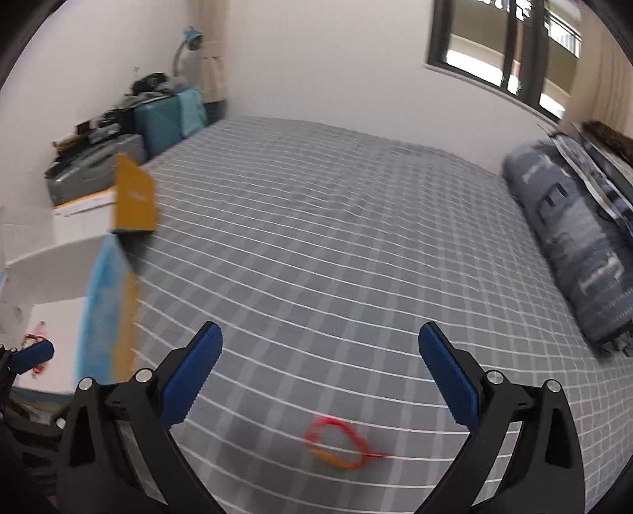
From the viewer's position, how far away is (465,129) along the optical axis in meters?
0.807

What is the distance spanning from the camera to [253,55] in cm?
84.2

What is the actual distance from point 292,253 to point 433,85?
91.3 cm

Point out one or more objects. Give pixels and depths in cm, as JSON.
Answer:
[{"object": "grey checked bed", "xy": [336, 237], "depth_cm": 49.9}]

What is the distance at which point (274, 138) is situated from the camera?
88.7 cm

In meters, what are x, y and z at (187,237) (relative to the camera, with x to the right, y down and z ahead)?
(-0.278, -0.043, 0.446)

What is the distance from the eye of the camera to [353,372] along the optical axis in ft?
0.919

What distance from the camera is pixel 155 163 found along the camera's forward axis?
718 mm

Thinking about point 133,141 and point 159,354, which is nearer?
point 159,354

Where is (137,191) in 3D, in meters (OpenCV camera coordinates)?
(-0.339, -0.122, 0.338)

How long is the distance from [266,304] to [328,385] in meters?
0.150

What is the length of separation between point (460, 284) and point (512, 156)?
793 millimetres

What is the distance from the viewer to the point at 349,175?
2.439ft

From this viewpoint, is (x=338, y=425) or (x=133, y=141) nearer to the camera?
(x=338, y=425)

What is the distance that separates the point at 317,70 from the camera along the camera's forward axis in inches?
33.14

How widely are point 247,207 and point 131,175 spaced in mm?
294

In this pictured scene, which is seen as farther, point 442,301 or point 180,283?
point 442,301

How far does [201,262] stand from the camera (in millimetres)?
393
